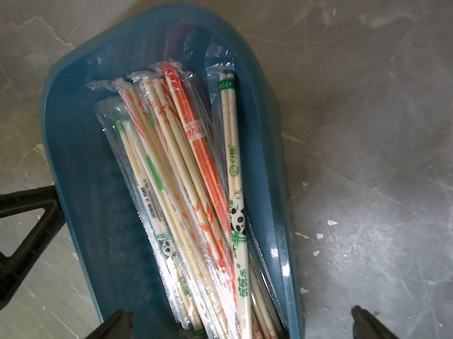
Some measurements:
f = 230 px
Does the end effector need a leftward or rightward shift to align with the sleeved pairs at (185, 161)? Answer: Left
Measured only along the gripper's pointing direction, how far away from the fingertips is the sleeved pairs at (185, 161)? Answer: 9.6 centimetres
